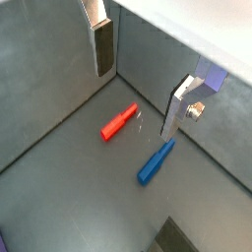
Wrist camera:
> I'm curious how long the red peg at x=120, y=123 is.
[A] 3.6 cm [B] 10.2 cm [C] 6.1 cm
[B]
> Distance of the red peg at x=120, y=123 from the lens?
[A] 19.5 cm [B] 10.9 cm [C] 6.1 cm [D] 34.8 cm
[D]
